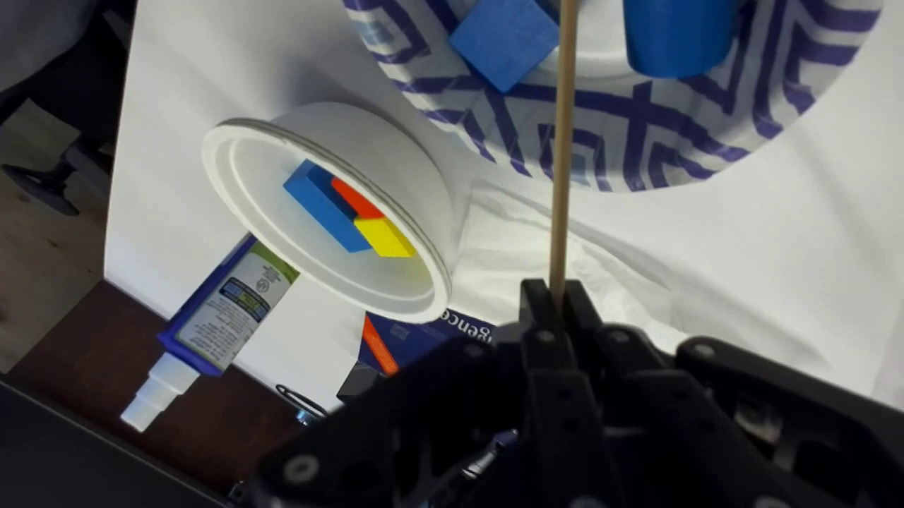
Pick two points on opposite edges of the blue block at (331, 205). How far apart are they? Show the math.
True size ≈ 5.6 cm
Edge pixels: (296, 170), (366, 239)
Size in pixels = √((366 - 296)² + (239 - 170)²) = 98 px
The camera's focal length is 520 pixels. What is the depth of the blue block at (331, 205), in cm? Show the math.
Depth = focal length × true size / size in pixels = 520 × 5.6 / 98 = 29.7 cm
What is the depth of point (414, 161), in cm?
26.4
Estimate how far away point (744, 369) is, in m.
0.11
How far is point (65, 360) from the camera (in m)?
1.25
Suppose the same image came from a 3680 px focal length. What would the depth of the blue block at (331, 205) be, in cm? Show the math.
Depth = focal length × true size / size in pixels = 3680 × 5.6 / 98 = 210.3 cm
